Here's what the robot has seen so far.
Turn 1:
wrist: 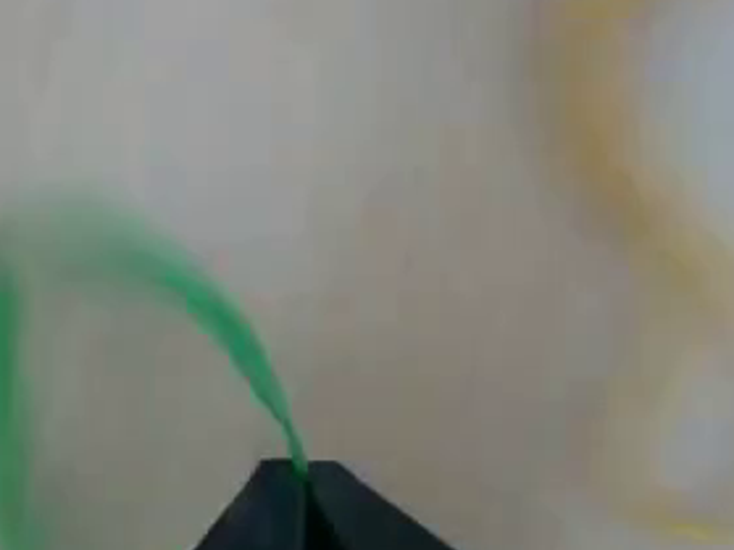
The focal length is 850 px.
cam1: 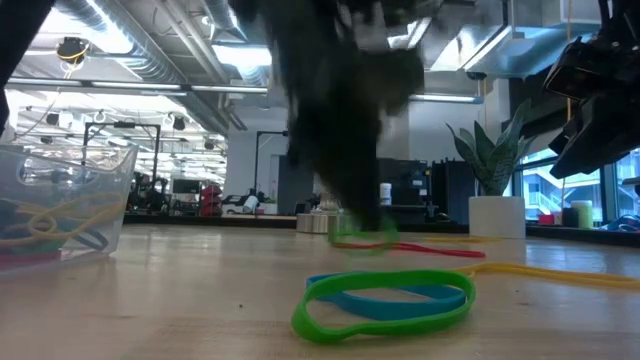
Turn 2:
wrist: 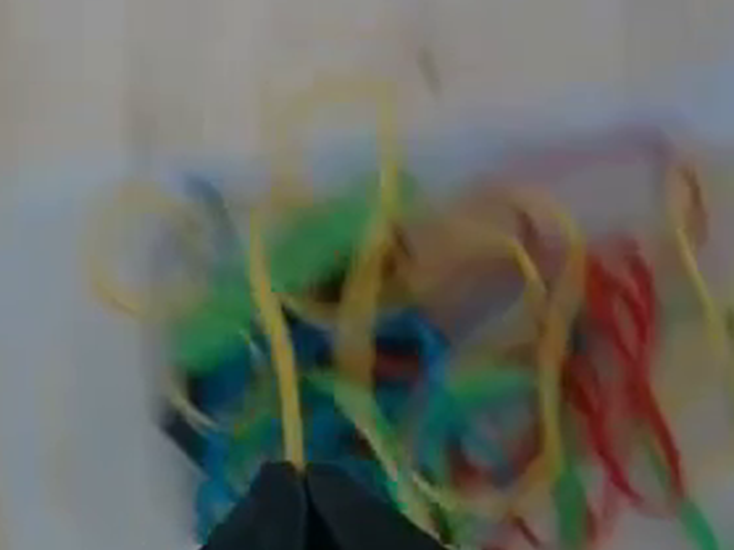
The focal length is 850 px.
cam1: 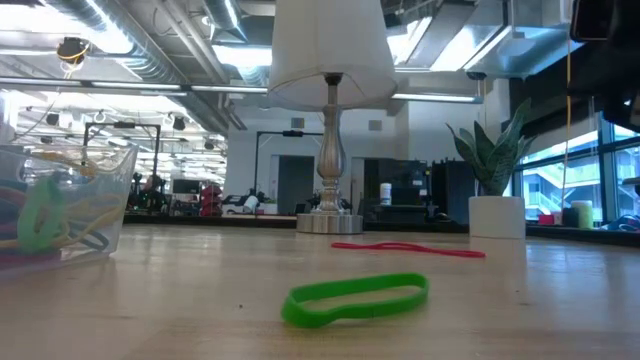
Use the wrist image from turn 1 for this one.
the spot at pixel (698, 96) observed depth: 5.9 inches
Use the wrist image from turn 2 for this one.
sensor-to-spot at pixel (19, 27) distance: 10.5 inches
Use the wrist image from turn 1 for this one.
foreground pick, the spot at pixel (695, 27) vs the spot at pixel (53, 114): the spot at pixel (53, 114)
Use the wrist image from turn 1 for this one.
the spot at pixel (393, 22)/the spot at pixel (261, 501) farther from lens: the spot at pixel (393, 22)
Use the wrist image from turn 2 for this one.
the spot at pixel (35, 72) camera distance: 10.5 inches
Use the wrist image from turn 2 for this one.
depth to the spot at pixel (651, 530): 9.8 inches
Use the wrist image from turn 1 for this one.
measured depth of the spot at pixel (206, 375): 4.9 inches
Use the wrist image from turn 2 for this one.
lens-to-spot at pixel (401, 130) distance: 10.0 inches
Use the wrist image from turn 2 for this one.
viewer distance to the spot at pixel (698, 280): 9.6 inches
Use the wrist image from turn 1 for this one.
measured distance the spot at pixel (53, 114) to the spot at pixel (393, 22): 2.1 inches
